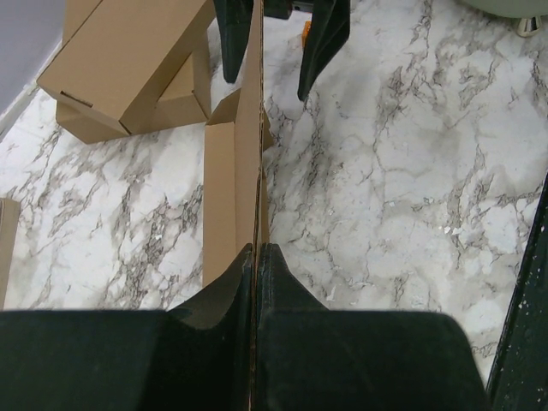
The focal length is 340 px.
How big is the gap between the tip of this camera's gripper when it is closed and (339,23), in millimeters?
236

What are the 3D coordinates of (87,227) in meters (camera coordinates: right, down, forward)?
(-0.248, 0.023, 0.436)

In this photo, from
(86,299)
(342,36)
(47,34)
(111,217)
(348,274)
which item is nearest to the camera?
(342,36)

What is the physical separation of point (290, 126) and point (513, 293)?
12.74 inches

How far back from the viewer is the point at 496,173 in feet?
1.308

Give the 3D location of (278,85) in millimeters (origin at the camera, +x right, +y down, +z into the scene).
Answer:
(2, -175, 470)

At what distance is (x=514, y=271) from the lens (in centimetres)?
36.5

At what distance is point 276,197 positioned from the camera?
42.0cm

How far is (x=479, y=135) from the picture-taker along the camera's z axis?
41.5cm

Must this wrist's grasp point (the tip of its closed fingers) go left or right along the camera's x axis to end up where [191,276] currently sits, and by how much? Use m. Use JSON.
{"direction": "left", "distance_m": 0.096}

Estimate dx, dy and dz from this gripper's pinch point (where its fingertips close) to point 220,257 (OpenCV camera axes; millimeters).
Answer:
(-39, 20, 124)

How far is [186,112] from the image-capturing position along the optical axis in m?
0.439

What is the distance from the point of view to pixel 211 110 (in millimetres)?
470

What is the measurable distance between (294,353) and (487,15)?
1.966 ft

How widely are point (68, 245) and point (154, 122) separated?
0.195 metres

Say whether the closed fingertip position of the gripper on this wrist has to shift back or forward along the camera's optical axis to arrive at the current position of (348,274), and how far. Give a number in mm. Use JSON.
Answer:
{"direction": "forward", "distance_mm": 234}

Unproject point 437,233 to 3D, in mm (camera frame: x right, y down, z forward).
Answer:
(186, 27, 385)

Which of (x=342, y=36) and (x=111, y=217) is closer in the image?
(x=342, y=36)

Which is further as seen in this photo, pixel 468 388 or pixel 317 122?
pixel 317 122

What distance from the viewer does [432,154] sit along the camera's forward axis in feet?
1.360

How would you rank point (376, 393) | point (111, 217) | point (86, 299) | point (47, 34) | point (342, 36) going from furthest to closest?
point (47, 34) → point (111, 217) → point (86, 299) → point (342, 36) → point (376, 393)

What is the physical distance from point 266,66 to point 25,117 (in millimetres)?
374

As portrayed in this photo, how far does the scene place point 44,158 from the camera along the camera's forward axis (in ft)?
1.562

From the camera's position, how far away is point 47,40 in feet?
1.768

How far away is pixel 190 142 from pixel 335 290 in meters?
0.271

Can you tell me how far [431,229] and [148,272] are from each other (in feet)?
1.118

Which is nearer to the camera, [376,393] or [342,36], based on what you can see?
[376,393]
